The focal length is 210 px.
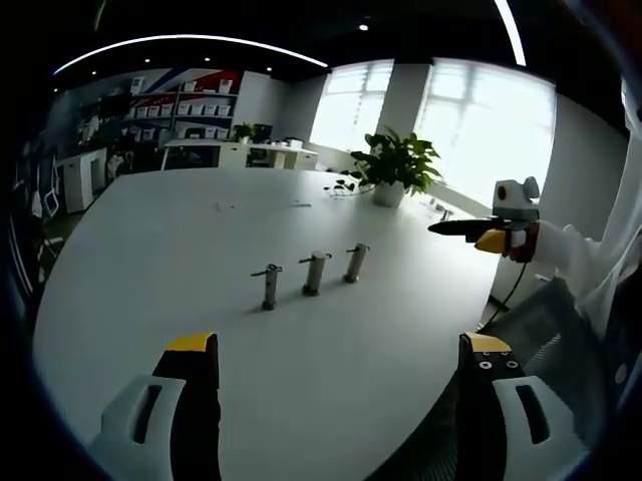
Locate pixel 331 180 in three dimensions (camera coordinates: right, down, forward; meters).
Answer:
(-0.018, -0.361, 1.153)

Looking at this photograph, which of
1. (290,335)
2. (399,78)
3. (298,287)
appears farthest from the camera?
(399,78)

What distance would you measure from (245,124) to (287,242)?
3.309 metres

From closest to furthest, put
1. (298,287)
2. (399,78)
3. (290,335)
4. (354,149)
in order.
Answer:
(290,335), (298,287), (399,78), (354,149)

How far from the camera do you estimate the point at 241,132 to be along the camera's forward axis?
2771 millimetres

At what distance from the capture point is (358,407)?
0.166 metres

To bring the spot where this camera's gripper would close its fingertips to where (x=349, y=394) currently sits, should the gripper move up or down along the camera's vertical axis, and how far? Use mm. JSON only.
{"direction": "down", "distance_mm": 93}

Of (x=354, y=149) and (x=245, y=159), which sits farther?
(x=354, y=149)

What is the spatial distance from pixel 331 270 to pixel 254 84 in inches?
224.97

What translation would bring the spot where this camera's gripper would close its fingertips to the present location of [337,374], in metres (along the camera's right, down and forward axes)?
(-0.001, 0.079, 0.083)

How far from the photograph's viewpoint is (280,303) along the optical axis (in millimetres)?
275

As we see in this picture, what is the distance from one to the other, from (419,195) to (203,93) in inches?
200.92

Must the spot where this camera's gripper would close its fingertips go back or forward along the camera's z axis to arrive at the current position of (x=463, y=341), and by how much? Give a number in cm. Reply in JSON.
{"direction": "back", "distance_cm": 2.1}

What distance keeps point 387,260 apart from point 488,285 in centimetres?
32.1

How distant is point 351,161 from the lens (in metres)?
3.405

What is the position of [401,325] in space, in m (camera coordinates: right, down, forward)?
(0.099, 0.118, 0.289)

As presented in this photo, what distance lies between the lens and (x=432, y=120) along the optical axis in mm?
2199

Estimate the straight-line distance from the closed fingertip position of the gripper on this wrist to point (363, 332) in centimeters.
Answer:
16.0

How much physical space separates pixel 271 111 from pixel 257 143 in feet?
7.651

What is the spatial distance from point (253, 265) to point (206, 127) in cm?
531.2

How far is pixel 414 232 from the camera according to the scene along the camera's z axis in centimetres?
69.3

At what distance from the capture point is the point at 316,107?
12.516ft

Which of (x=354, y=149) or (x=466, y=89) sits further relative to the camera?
(x=354, y=149)

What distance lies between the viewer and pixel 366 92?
2906 mm

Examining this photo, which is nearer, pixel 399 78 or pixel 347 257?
pixel 347 257

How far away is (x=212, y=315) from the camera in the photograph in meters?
0.219

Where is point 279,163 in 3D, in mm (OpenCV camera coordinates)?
(-989, -1459, 3517)
